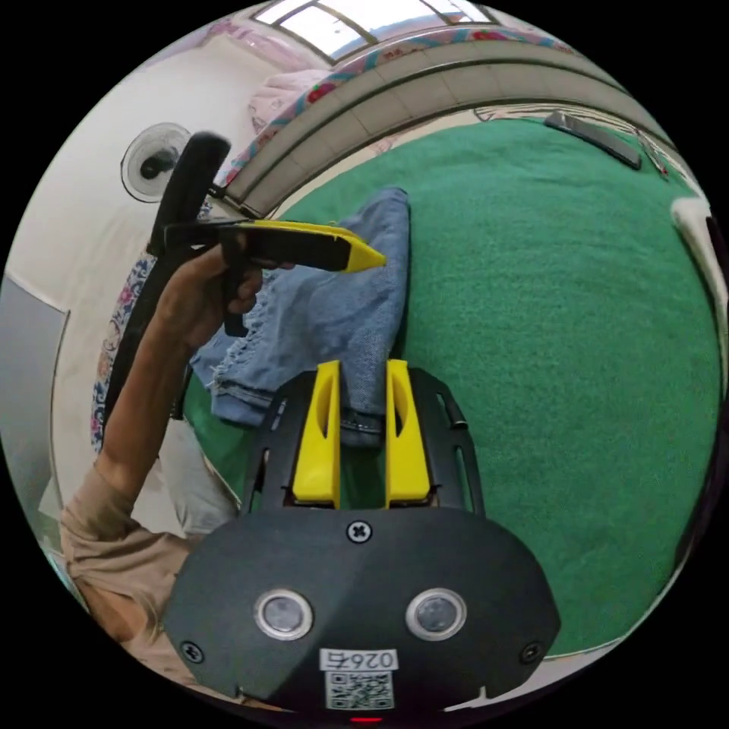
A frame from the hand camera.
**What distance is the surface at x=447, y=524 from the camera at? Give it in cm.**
The camera is separated from the surface at x=447, y=524 by 4.6cm.

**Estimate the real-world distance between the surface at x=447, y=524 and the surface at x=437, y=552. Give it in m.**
The actual distance between the surface at x=447, y=524 and the surface at x=437, y=552 is close to 0.008m.

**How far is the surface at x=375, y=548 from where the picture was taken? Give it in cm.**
The depth of the surface at x=375, y=548 is 4.1cm.

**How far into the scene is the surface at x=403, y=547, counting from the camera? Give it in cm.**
The camera is separated from the surface at x=403, y=547 by 4.2cm.

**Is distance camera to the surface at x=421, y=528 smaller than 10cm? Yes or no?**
yes

